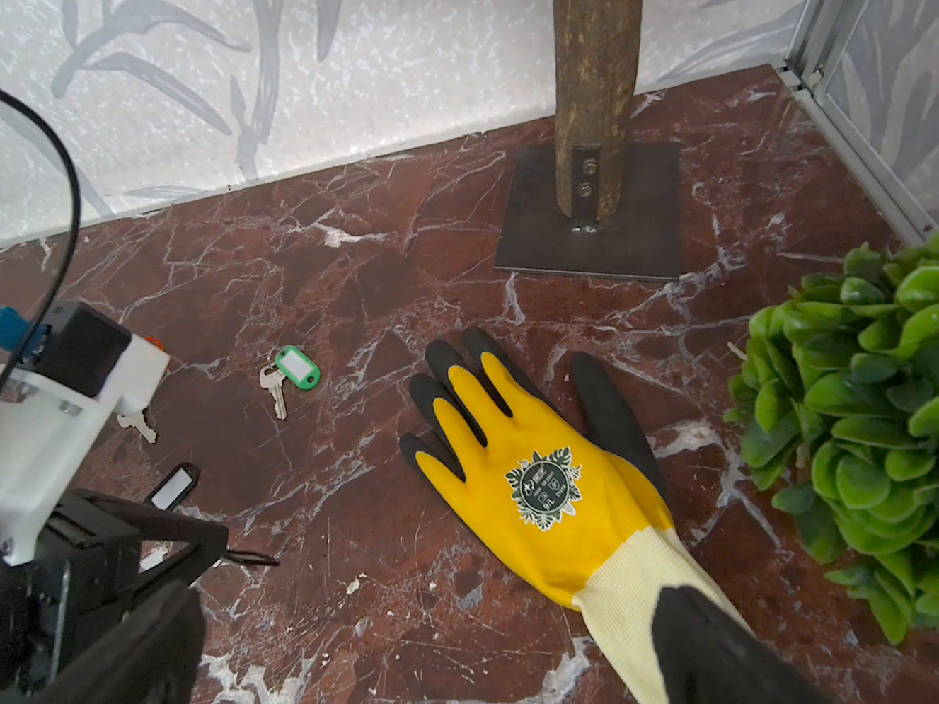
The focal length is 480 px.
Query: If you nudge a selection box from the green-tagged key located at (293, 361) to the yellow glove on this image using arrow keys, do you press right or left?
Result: right
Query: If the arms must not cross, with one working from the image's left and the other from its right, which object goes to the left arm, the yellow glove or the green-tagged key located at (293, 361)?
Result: the green-tagged key
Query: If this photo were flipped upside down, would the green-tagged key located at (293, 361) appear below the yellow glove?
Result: yes
